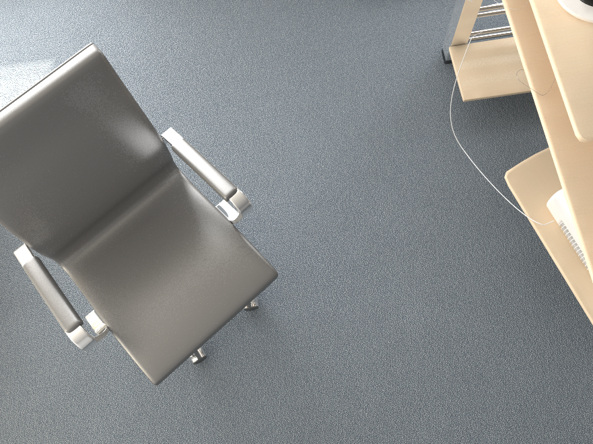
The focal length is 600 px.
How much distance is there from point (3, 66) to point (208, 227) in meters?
1.56

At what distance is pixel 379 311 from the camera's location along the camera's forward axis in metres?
2.29

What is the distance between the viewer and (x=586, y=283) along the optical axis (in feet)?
6.58

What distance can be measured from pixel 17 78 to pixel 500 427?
2.51 m

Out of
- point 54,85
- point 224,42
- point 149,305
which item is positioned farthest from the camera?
point 224,42

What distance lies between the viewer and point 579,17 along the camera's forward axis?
1633 millimetres

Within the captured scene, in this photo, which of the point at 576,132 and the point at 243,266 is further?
the point at 243,266

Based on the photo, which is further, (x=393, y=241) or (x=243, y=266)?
(x=393, y=241)

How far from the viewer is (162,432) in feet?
7.17

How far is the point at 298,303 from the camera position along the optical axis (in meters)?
2.32

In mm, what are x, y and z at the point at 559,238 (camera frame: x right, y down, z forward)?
(912, 57, 2063)

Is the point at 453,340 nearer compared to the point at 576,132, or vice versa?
the point at 576,132

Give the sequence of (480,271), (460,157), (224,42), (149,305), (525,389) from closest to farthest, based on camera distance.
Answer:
(149,305) < (525,389) < (480,271) < (460,157) < (224,42)

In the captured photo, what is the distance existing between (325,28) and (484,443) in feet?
6.11

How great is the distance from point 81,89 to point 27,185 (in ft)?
0.96

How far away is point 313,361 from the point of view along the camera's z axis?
2.24 m

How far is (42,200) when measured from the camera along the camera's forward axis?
162cm

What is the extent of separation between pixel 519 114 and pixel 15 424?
2.35 metres

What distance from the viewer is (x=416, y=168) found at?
2.48 m

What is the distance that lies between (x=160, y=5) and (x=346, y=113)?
1.05 metres

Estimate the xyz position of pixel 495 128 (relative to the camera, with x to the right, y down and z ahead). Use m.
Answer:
(0.84, -0.40, 2.52)

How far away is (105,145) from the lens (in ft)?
5.41

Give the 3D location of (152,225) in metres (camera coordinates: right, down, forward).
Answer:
(-0.46, 0.01, 1.92)
